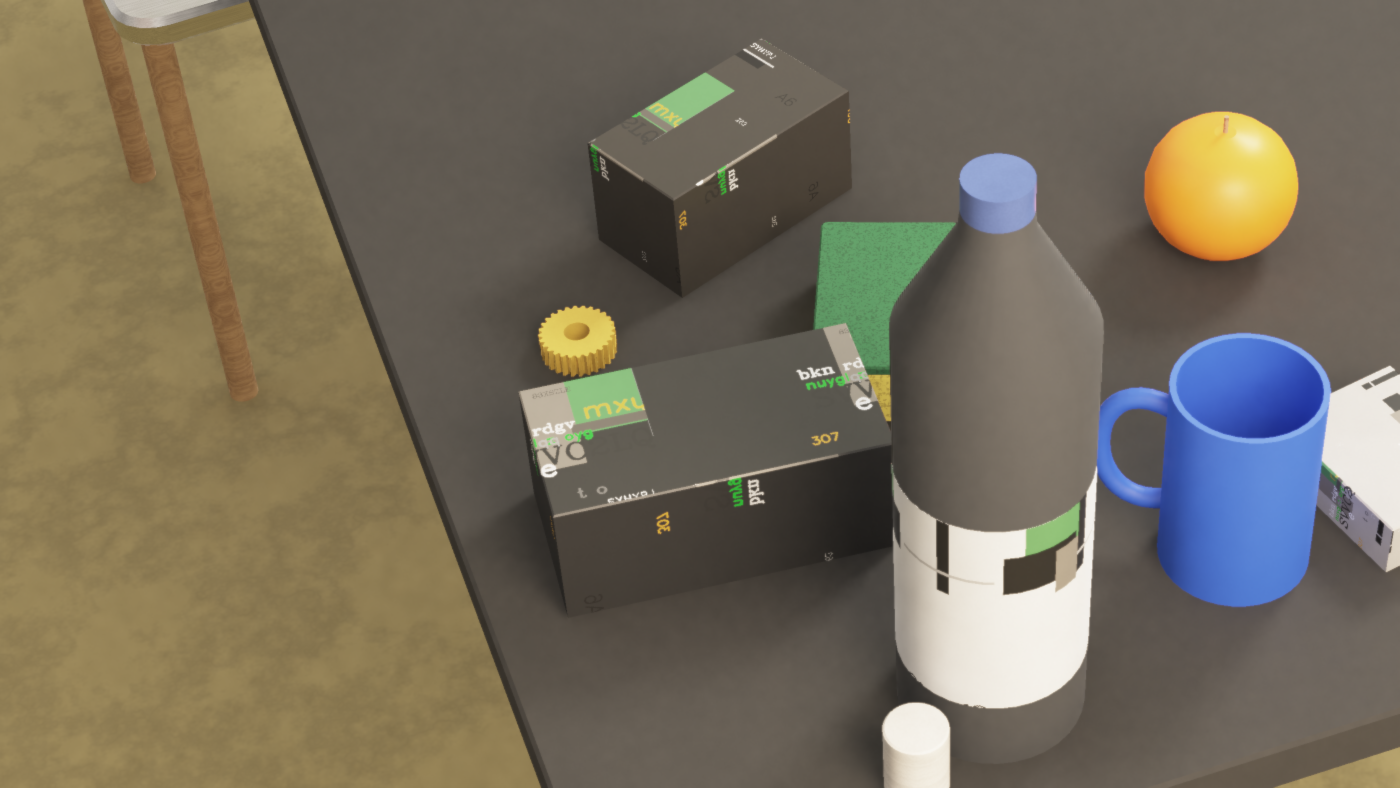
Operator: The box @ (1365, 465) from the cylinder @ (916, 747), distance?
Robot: 0.9 feet
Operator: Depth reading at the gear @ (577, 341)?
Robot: It's 4.8 feet away.
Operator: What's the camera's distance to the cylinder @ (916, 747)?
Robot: 4.0 feet, roughly.
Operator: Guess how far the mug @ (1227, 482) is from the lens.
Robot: Somewhere near 4.1 feet.
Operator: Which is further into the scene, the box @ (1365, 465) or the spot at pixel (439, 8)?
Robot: The more distant is the spot at pixel (439, 8).
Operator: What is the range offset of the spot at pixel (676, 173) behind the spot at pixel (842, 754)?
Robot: About 0.7 feet.
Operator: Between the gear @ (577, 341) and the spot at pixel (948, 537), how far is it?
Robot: Straight line: 1.2 feet.
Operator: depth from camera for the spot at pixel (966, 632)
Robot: It's roughly 3.9 feet from the lens.
